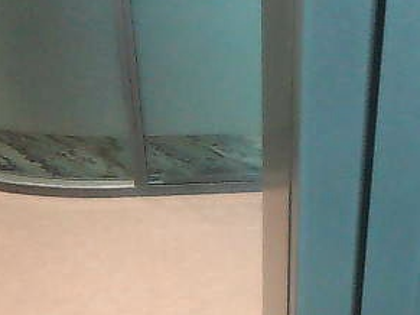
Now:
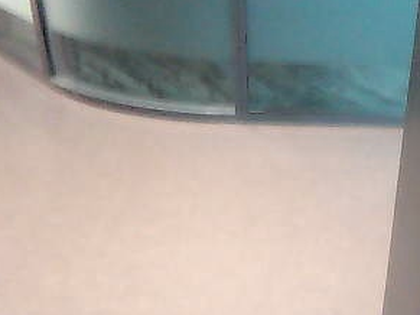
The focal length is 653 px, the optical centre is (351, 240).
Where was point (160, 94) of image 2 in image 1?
[56, 171]
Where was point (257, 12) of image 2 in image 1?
[151, 87]
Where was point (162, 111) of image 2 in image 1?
[58, 189]
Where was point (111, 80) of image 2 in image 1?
[3, 160]
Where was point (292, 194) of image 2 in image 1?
[197, 266]
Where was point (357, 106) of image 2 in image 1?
[258, 171]
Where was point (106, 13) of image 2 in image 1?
out of view
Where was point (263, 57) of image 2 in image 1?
[160, 130]
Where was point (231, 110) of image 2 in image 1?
[130, 183]
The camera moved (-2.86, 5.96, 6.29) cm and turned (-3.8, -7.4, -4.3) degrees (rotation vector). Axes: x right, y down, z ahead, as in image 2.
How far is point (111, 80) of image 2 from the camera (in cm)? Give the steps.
In image 1: (3, 160)
Lens distortion: small
Corrected for the turn = (3, 160) rotated by (3.8, 7.4, 4.3) degrees = (110, 100)
Disparity in y = 100 - 80 = 20 px
Pixels from centre = 100 - 240 = -140 px
Depth = (focal length * move down - pixels from centre * move ahead) / disparity = (653 * 5.96 - (-140) * 6.29) / 20 = (3891.88 - (-880.6)) / 20 = 4772.48 / 20 = 238.6 cm
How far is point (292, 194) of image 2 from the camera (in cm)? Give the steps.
In image 1: (197, 266)
Lens distortion: small
Corrected for the turn = (197, 266) rotated by (3.8, 7.4, 4.3) degrees = (284, 214)
Disparity in y = 214 - 194 = 20 px
Pixels from centre = 214 - 240 = -26 px
Depth = (focal length * move down - pixels from centre * move ahead) / disparity = (653 * 5.96 - (-26) * 6.29) / 20 = (3891.88 - (-163.54)) / 20 = 4055.42 / 20 = 202.8 cm
